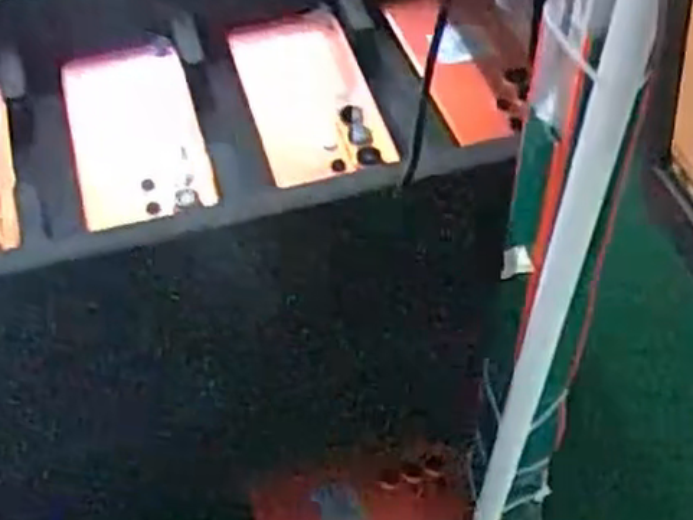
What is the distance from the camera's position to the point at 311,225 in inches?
23.73

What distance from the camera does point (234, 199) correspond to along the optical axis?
23.28 inches

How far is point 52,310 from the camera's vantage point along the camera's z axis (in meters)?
0.586

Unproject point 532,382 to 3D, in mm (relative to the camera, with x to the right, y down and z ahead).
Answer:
(124, 81, 642)

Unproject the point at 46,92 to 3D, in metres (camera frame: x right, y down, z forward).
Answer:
(-0.205, -0.114, 0.698)

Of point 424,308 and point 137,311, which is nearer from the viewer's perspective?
point 137,311

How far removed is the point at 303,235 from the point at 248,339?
0.078m

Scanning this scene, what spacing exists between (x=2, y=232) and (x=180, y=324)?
0.119 metres

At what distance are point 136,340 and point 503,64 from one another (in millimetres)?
321

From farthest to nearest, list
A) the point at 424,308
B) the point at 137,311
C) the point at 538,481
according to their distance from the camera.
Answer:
1. the point at 538,481
2. the point at 424,308
3. the point at 137,311

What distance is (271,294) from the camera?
0.615 metres

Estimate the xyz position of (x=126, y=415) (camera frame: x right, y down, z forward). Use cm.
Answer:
(-13.9, 9.9, 62.6)

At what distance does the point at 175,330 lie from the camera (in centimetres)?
61.0

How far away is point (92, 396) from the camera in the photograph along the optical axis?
0.616 metres

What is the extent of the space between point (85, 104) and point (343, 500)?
357 mm

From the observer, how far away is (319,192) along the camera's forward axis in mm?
600

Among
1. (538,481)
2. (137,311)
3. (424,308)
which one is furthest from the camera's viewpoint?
(538,481)

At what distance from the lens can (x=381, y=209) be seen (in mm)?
607

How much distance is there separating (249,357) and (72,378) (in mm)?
109

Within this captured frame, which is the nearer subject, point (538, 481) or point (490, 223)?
point (490, 223)

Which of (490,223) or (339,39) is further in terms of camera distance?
(339,39)

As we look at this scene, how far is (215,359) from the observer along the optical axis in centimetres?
62.6

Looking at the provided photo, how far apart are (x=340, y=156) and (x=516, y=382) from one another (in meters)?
0.189
